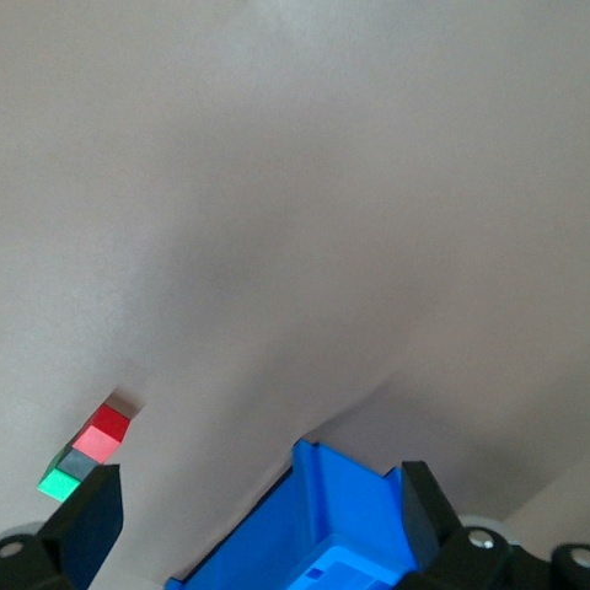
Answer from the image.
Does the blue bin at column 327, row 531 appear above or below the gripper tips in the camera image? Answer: Below.
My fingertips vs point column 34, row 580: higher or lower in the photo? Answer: Higher.
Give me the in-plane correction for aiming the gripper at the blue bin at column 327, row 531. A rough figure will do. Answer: 0.04 m right, 0.17 m down.
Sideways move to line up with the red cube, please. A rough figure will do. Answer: 0.17 m left.
